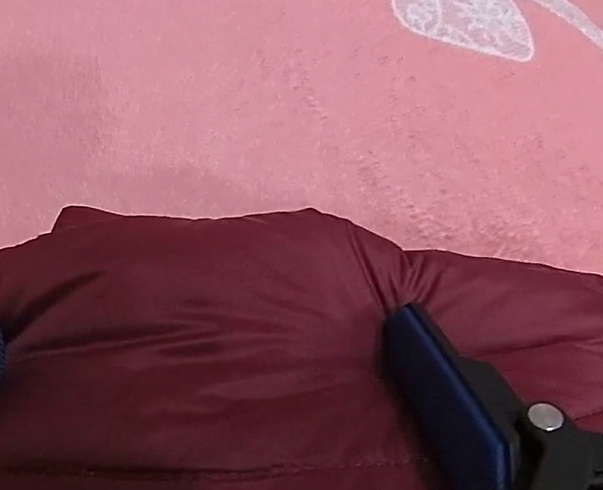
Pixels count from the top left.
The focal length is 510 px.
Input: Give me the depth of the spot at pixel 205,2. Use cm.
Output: The camera is 25.1cm from the spot at pixel 205,2.
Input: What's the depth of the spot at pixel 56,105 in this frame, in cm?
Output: It's roughly 20.4cm from the lens.
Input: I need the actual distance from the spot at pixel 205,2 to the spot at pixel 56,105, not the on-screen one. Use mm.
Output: I'd say 102mm.
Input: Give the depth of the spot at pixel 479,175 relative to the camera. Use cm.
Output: Estimated at 23.9cm.
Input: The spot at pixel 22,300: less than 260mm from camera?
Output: yep
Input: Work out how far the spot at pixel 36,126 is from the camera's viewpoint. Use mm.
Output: It's 197mm away.
